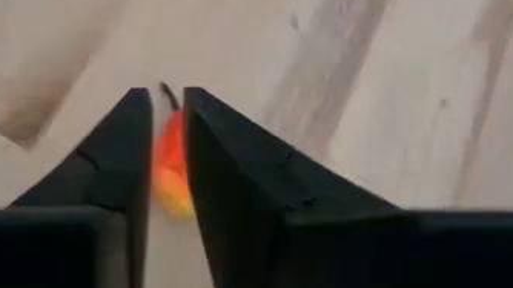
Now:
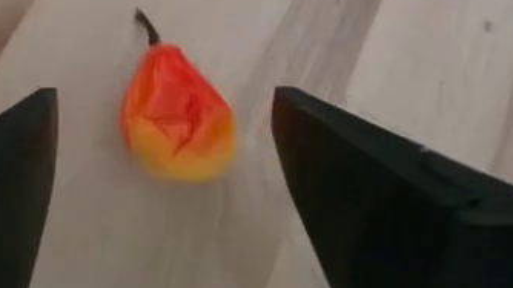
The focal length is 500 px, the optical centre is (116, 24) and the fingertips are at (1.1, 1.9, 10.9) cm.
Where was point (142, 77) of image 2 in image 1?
[167, 135]
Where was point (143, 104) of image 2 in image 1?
[168, 157]
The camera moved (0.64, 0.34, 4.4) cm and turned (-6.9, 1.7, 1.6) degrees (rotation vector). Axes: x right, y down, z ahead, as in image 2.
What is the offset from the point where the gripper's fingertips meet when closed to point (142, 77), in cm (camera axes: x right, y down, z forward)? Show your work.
Match in image 1: (167, 135)
Lens distortion: small, but the point shifts too little to triangulate reliably
Estimated depth: about 12.9 cm
Right of the camera = (x - centre x) * depth / focal length = (142 - 116) * 12.9 / 500 = 0.7 cm
Down from the camera = (y - centre y) * depth / focal length = (77 - 24) * 12.9 / 500 = 1.4 cm
Offset = (right, down, depth) - fingertips = (0.7, 1.4, 12.9) - (1.1, 1.9, 10.9) = (-0.4, -0.5, 2.0) cm
Between the fingers? no
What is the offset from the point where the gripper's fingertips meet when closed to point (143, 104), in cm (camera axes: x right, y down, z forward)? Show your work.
Match in image 1: (168, 157)
Lens distortion: small
Corrected for the turn = (168, 157) rotated by (6.9, -1.7, -1.6) degrees = (155, 93)
Disparity in x = 155 - 143 = 12 px
Pixels from centre = 155 - 116 = 39 px
Depth = (focal length * move right - pixels from centre * move ahead) / disparity = (500 * 0.64 - 39 * 4.4) / 12 = (320 - 171.6) / 12 = 148.4 / 12 = 12.4 cm
Right of the camera = (x - centre x) * depth / focal length = (143 - 116) * 12.4 / 500 = 0.7 cm
Down from the camera = (y - centre y) * depth / focal length = (104 - 24) * 12.4 / 500 = 2.0 cm
Offset = (right, down, depth) - fingertips = (0.7, 2.0, 12.4) - (1.1, 1.9, 10.9) = (-0.4, 0.1, 1.5) cm
Between the fingers? maybe
